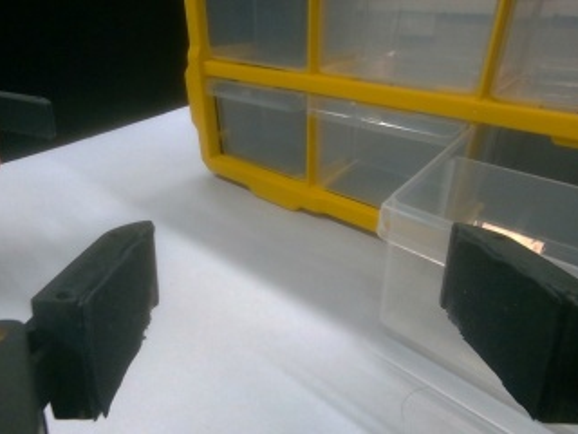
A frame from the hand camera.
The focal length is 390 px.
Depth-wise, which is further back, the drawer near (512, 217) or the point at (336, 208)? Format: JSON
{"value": "point at (336, 208)"}
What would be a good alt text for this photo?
Two dark gripper fingers reach toward a yellow-framed cabinet with clear drawers on a white surface.
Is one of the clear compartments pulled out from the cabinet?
Yes, one on the right is pulled out.
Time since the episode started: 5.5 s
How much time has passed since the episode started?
5.5 seconds have passed since the episode started.
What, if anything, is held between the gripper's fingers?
Nothing
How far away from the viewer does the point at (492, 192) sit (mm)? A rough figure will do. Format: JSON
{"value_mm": 213}
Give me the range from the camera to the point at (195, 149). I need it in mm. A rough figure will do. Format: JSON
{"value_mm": 485}
